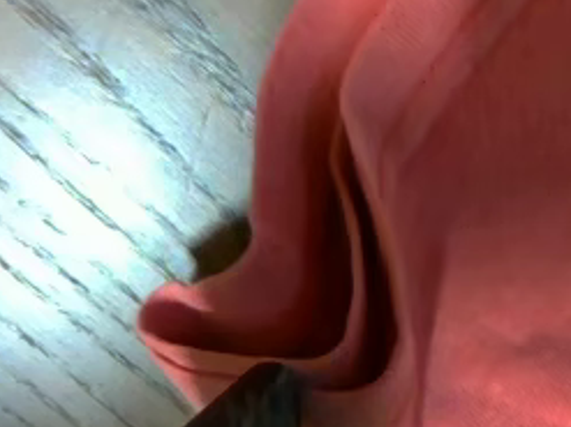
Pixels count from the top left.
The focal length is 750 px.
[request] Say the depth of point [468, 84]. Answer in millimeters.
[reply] 121 mm
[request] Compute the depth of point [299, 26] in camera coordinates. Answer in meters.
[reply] 0.12 m
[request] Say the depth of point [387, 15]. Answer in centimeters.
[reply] 12 cm
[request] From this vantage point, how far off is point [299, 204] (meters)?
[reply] 0.13 m
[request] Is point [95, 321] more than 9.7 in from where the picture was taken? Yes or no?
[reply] No
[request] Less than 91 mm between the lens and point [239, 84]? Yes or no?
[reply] No
